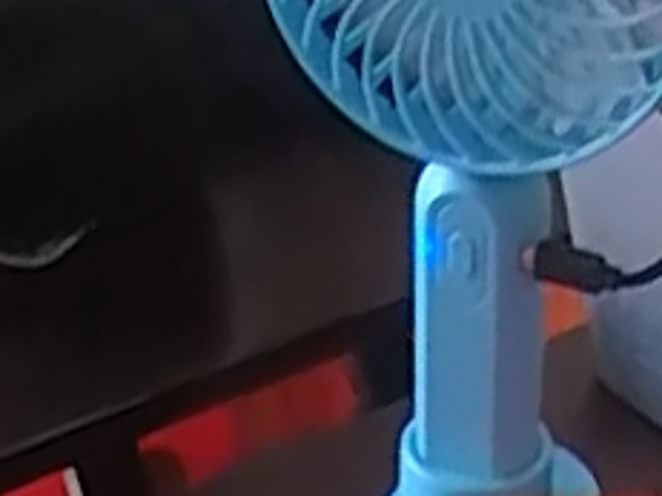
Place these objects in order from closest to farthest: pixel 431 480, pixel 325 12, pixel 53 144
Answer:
pixel 325 12, pixel 431 480, pixel 53 144

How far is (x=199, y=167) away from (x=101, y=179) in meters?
0.043

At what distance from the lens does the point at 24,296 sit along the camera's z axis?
554mm

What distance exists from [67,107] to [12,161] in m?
0.033

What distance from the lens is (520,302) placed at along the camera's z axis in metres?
0.387

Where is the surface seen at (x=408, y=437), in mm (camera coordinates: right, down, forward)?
(20, 49, 421)

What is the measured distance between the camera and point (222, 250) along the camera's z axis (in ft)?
1.918

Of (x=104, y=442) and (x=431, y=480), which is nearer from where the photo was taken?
(x=431, y=480)

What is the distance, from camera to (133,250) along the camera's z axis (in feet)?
1.835

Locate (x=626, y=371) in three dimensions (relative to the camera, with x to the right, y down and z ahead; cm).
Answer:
(8.6, 3.6, 47.7)

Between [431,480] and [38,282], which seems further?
[38,282]

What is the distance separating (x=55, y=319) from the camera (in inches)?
22.47

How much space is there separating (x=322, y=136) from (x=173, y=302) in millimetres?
82

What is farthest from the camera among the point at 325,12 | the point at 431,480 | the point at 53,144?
the point at 53,144

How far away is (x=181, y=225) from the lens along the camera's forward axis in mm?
564

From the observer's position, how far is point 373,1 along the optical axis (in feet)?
1.192

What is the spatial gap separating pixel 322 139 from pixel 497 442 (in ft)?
0.672

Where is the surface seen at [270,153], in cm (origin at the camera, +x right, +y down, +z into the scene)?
(-2.1, -3.4, 57.1)

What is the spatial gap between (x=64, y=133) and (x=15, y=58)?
46mm

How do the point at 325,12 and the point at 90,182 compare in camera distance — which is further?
the point at 90,182

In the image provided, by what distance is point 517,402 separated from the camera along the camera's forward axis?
0.406 meters

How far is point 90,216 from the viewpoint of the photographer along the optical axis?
1.740 feet

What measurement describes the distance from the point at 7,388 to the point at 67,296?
0.061 meters
